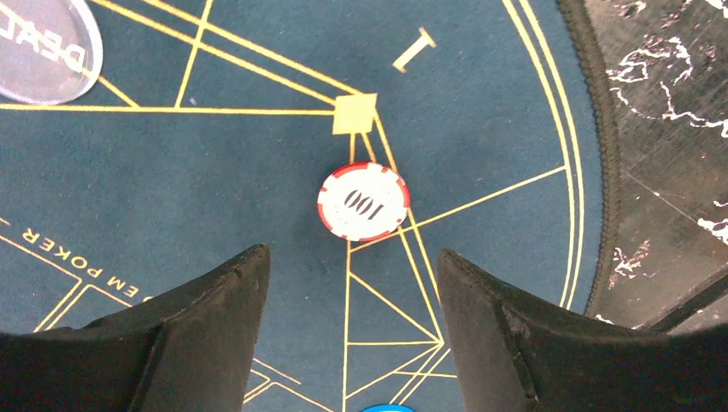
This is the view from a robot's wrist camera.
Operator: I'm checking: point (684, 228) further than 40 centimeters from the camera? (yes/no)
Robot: No.
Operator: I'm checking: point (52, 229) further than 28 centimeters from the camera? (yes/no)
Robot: No.
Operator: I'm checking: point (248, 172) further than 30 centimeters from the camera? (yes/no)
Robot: No.
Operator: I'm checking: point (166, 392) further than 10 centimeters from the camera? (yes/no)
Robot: No.
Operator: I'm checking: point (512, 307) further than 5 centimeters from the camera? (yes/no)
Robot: Yes.
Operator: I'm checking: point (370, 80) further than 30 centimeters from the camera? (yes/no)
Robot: No.
